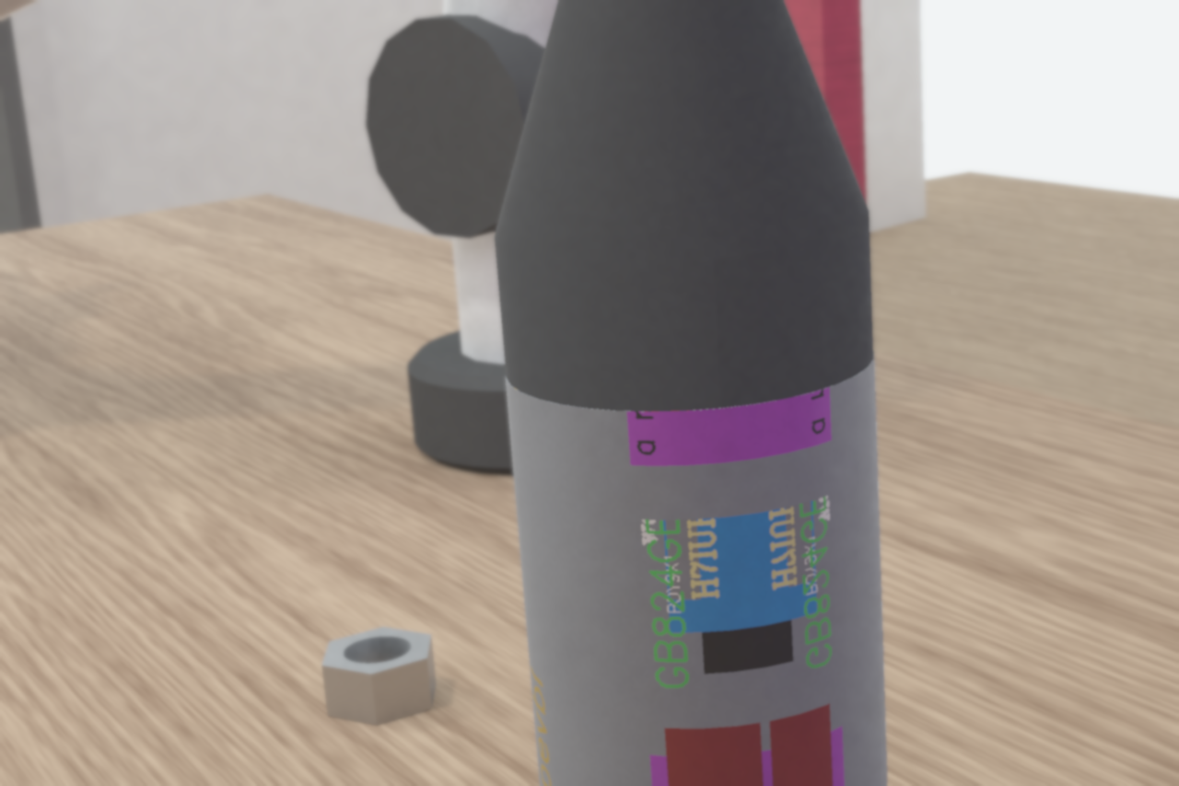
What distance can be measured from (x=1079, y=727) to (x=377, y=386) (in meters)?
0.403

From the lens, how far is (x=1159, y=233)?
17.300 ft

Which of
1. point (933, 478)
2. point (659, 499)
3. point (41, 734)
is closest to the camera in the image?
point (659, 499)

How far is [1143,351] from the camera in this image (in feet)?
13.289

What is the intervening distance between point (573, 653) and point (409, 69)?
1.178 feet

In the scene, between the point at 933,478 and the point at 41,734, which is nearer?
the point at 41,734

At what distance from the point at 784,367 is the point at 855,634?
49 millimetres

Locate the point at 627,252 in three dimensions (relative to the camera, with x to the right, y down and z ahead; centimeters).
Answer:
(0.6, -2.0, 27.1)

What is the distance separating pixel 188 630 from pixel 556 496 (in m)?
0.255

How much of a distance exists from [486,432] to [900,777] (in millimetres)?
255

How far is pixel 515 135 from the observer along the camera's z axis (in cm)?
59.5

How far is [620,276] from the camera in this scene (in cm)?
27.3

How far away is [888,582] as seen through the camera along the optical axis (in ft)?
1.691

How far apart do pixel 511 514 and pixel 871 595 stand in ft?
0.990

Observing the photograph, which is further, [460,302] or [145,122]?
[145,122]

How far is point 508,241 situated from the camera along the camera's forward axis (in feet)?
0.943

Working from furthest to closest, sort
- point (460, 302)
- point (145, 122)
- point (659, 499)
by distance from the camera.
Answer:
point (145, 122)
point (460, 302)
point (659, 499)

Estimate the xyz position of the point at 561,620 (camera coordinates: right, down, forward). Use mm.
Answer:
(-4, 36, 296)

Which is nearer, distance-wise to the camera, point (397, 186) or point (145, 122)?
point (397, 186)

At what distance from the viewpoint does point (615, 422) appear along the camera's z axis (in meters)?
0.279

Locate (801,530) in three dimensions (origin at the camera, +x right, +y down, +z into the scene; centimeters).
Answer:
(3.2, 2.1, 28.5)

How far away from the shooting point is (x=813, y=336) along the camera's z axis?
10.99 inches

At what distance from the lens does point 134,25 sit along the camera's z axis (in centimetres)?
385.4
